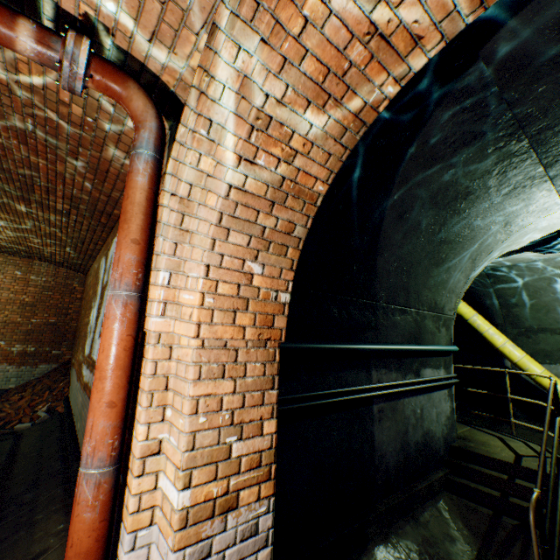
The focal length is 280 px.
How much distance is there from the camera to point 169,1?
176cm

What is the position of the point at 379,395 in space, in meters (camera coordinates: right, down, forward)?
(1.28, 1.50, 3.61)

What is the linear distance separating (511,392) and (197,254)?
10354 millimetres

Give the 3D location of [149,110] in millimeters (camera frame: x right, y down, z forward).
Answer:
(-942, -1219, 2016)

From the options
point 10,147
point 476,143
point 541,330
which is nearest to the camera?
point 476,143

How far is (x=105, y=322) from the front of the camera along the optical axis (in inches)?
68.4

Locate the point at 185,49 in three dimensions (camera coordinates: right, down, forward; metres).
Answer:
(-0.68, -1.66, 2.01)

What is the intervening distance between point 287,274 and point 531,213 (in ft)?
15.4

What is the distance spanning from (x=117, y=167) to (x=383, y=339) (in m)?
4.21

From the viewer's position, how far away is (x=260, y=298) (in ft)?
6.27

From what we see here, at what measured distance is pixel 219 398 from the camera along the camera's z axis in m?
1.70

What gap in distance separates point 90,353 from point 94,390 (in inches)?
177

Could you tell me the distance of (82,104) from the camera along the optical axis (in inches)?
106

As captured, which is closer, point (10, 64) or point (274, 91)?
point (274, 91)

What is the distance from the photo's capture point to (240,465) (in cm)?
172

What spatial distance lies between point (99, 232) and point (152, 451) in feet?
17.9

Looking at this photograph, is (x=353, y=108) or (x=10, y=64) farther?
(x=10, y=64)

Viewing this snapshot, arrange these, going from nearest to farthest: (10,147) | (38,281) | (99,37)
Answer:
(99,37), (10,147), (38,281)

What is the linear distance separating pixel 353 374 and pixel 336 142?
2773 millimetres

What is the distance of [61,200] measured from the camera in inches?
188

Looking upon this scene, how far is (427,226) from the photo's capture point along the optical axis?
150 inches

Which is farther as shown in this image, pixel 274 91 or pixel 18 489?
pixel 18 489

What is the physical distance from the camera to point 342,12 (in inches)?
48.7
